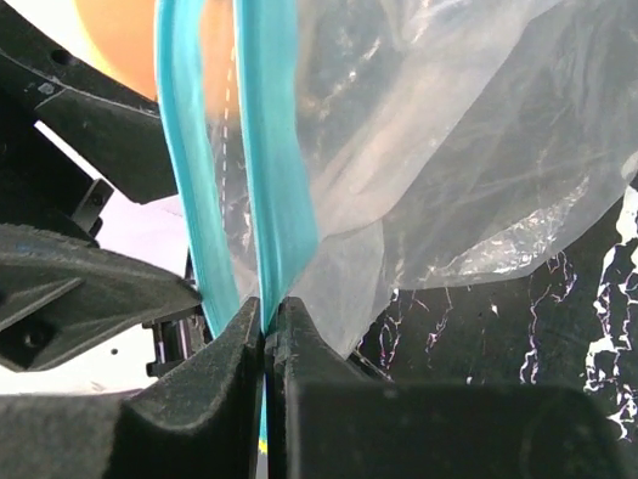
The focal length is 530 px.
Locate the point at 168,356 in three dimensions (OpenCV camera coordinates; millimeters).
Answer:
(-140, 109, 482)

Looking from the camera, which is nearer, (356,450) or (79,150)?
(356,450)

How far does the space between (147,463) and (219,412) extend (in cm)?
2.4

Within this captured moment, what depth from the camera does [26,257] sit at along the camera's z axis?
0.148 m

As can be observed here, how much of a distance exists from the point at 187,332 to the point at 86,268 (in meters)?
0.364

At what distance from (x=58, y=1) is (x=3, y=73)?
29.1cm

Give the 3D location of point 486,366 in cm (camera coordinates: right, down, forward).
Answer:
(11.3, 8.6, 35.9)

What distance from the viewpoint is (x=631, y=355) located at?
0.925 ft

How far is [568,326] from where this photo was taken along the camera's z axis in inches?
12.30

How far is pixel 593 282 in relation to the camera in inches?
11.85

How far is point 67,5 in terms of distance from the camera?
414 mm

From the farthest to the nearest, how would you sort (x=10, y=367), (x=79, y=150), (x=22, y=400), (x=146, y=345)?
(x=146, y=345)
(x=79, y=150)
(x=10, y=367)
(x=22, y=400)

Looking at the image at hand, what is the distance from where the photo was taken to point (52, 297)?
0.160 meters

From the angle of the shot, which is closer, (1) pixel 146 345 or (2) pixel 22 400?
(2) pixel 22 400

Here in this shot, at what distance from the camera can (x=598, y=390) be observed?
29.5 centimetres

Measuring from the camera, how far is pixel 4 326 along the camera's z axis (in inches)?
6.60

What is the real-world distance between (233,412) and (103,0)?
431 millimetres

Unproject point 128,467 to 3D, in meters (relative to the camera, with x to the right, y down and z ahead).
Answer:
(-0.014, 0.017, 0.037)

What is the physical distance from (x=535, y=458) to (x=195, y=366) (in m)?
0.069

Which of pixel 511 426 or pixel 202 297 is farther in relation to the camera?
pixel 202 297

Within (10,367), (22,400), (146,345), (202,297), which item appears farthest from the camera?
(146,345)

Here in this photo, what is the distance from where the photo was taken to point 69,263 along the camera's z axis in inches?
5.86

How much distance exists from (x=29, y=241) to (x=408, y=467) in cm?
15.0
